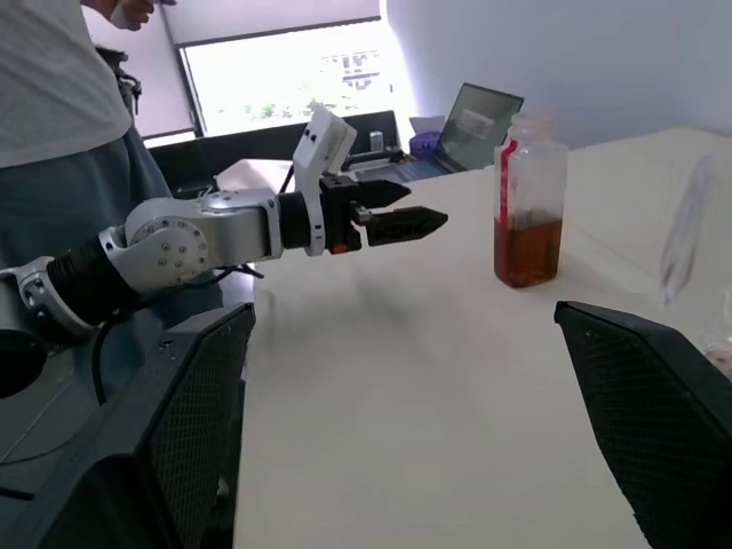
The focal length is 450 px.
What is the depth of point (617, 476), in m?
0.081
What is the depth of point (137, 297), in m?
0.340
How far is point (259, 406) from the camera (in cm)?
33.1
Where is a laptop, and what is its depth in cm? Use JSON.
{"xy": [478, 122], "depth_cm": 112.0}
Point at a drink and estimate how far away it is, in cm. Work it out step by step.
Pixel: (527, 248)
Opposite edges: (494, 250), (558, 250)
Size in pixels = 558 - 494 = 64 px
True size: about 6.0 cm
Depth = focal length * true size / size in pixels = 450 * 6.0 / 64 = 42.2 cm
